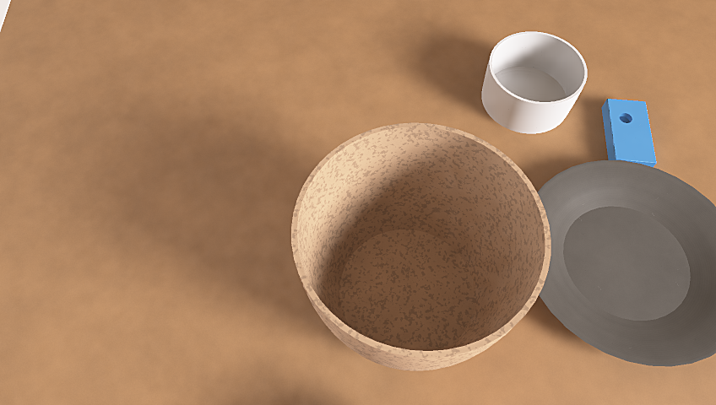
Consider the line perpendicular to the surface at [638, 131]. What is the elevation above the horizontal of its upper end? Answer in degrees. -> 90
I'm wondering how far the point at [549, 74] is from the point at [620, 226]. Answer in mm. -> 209
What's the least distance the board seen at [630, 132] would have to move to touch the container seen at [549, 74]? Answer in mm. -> 36
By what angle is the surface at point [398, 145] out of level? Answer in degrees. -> 87
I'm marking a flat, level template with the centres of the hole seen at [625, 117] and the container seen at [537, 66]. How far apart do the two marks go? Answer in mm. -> 110
